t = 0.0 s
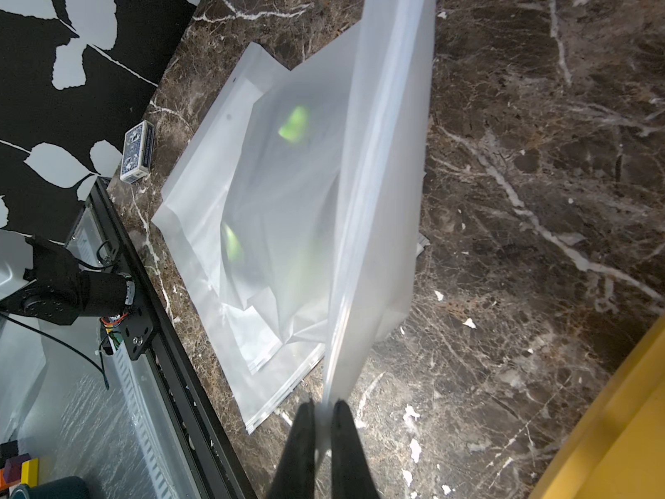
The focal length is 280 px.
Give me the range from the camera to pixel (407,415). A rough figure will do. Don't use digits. two hundred eighteen millimetres
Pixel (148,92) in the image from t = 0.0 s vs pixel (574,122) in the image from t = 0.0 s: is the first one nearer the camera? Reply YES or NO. NO
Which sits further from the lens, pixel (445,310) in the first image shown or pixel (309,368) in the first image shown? pixel (309,368) in the first image shown
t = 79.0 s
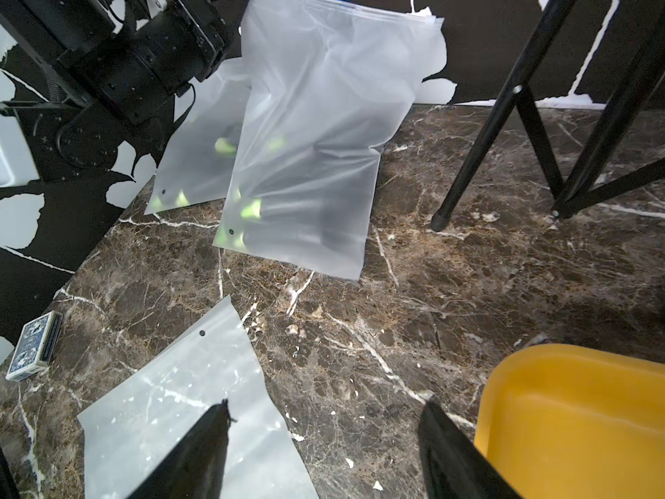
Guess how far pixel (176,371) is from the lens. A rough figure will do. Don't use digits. three hundred forty-seven millimetres
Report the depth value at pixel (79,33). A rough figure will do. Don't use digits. two hundred two millimetres
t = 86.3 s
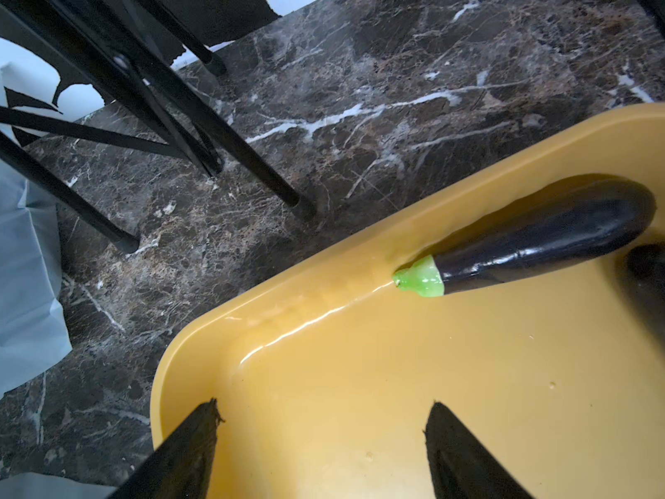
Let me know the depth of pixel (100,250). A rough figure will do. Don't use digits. three hundred three millimetres
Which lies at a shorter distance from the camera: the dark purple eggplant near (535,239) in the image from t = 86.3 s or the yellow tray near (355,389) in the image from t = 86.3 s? the dark purple eggplant
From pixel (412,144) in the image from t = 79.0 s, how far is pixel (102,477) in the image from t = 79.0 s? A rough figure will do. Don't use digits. five hundred sixty millimetres
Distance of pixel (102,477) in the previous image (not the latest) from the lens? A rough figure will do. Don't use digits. three hundred eight millimetres
